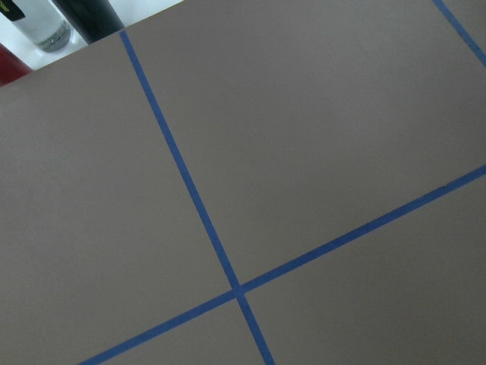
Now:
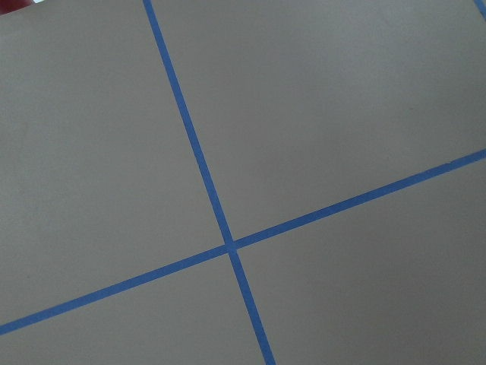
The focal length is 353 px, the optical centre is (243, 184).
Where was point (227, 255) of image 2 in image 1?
[235, 299]
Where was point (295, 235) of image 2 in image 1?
[300, 273]
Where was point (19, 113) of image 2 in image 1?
[23, 180]
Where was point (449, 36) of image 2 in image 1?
[430, 59]
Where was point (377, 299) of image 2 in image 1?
[389, 331]
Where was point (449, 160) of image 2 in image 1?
[445, 182]
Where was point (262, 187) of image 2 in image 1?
[263, 228]
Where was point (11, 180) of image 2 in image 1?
[20, 246]
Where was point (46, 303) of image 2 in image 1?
out of view
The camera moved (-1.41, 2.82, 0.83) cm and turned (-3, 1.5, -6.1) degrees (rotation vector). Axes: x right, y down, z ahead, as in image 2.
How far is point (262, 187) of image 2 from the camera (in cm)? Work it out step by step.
Match in image 1: (263, 228)
Lens distortion: small
With the camera's turn undone = (263, 228) rotated by (3, -1.5, 6.1) degrees = (250, 211)
Parallax in y = 211 − 187 = 24 px
Pixels from centre = 211 − 184 = 27 px
Depth = (focal length × move down − pixels from centre × move ahead) / parallax = (353 × 2.82 − 27 × 0.83) / 24 = (995.46 − 22.41) / 24 = 973.05 / 24 = 40.5 cm
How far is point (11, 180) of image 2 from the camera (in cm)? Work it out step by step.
Match in image 1: (20, 246)
Lens distortion: small
With the camera's turn undone = (20, 246) rotated by (3, -1.5, 6.1) degrees = (4, 203)
Parallax in y = 203 − 180 = 23 px
Pixels from centre = 203 − 184 = 19 px
Depth = (focal length × move down − pixels from centre × move ahead) / parallax = (353 × 2.82 − 19 × 0.83) / 23 = (995.46 − 15.77) / 23 = 979.69 / 23 = 42.6 cm
